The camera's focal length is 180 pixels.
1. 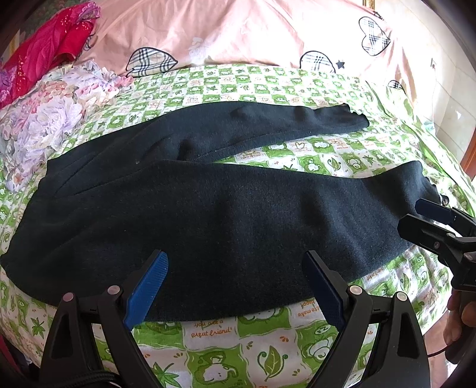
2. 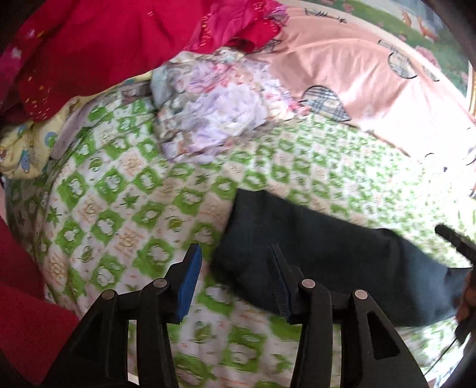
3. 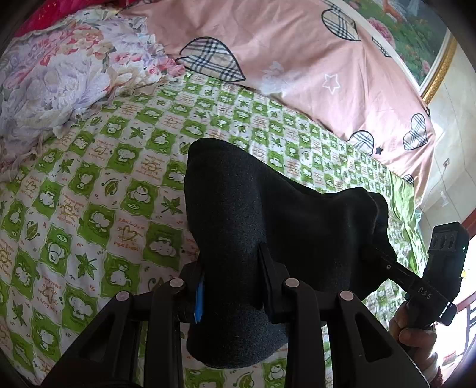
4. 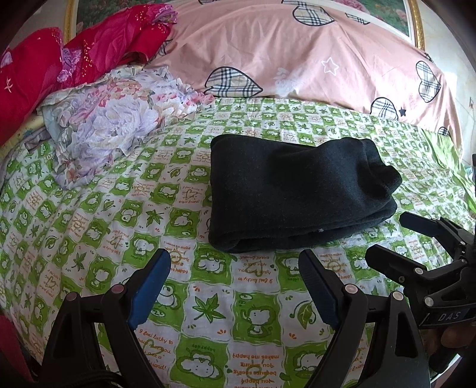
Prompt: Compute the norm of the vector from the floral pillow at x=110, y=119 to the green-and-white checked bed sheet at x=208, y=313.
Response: approximately 0.389 m

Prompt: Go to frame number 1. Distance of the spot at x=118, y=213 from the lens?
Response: approximately 0.162 m

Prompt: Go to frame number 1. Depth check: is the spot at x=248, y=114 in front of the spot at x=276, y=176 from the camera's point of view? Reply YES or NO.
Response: NO

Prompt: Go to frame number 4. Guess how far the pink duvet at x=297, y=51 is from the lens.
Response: approximately 0.378 m

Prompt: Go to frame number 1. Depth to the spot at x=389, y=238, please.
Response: approximately 0.148 m

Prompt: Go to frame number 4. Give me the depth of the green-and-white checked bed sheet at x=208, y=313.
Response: approximately 0.127 m

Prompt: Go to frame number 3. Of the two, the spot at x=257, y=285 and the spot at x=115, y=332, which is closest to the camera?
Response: the spot at x=115, y=332

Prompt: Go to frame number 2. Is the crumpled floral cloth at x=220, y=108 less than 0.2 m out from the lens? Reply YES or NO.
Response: NO

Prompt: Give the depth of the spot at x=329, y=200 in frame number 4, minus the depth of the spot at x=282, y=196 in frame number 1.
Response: -0.024 m

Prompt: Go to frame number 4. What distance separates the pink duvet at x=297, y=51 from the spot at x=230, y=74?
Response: approximately 0.217 m

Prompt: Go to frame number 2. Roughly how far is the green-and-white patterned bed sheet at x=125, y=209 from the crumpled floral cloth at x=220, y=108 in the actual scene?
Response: approximately 0.251 m

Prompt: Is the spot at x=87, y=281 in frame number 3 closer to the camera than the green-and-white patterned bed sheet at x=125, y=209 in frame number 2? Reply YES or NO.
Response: YES

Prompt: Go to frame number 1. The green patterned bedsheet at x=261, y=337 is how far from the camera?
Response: approximately 0.105 m

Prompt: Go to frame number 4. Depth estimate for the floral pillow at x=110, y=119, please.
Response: approximately 0.293 m

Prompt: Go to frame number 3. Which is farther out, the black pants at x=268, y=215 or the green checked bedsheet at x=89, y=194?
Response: the green checked bedsheet

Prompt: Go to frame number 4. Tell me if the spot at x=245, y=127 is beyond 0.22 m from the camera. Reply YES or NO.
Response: YES

